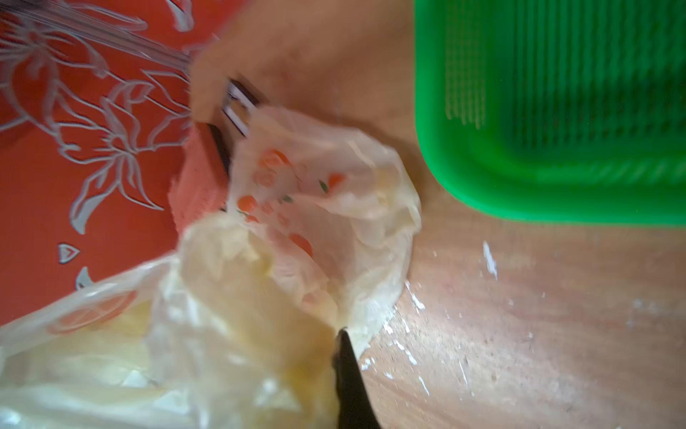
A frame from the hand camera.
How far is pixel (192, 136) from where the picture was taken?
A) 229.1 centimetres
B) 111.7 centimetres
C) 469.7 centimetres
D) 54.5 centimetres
D
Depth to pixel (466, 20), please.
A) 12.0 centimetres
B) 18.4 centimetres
B
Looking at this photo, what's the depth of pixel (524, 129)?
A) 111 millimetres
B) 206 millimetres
B
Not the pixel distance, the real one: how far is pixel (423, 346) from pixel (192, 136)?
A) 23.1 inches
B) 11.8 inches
A
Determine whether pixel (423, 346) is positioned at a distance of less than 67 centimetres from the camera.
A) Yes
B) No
A
